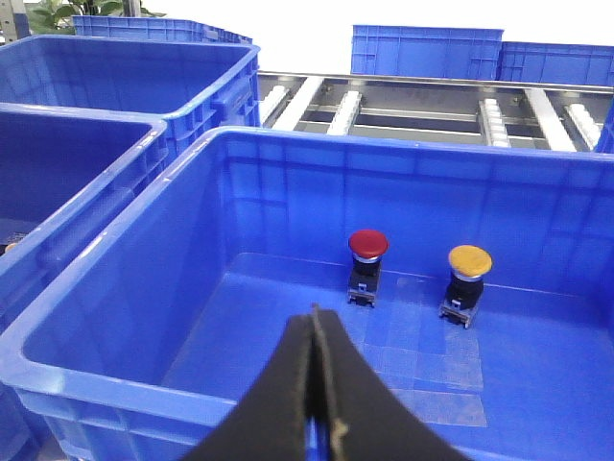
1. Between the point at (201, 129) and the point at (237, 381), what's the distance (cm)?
Roughly 30.4 centimetres in a straight line.
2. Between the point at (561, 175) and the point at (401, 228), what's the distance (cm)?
Roughly 15.1 centimetres in a straight line.
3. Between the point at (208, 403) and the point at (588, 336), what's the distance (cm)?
Roughly 37.7 centimetres in a straight line.
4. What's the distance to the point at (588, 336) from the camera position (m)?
Roughly 0.438 metres from the viewpoint.
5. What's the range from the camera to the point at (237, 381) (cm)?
The camera is 40.6 centimetres from the point at (237, 381).
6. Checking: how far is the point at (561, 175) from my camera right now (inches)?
That's 16.4 inches.
